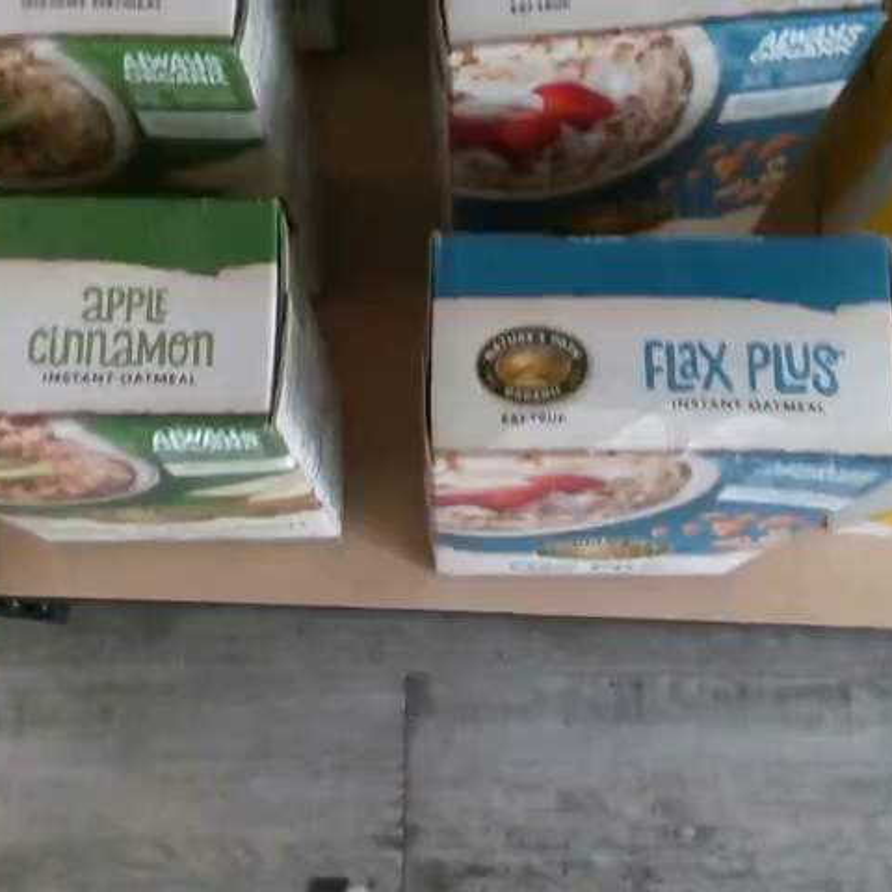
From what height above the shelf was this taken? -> approx. 0.490 m
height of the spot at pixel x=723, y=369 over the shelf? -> approx. 0.205 m
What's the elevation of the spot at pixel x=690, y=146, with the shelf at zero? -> approx. 0.133 m
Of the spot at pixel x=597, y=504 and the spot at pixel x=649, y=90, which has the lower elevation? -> the spot at pixel x=597, y=504
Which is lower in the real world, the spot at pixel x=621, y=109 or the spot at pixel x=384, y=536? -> the spot at pixel x=384, y=536
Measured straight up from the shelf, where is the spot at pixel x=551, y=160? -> approx. 0.132 m
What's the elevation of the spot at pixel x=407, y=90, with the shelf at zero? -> approx. 0.000 m
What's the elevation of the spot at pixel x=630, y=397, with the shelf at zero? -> approx. 0.205 m
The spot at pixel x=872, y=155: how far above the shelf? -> approx. 0.058 m
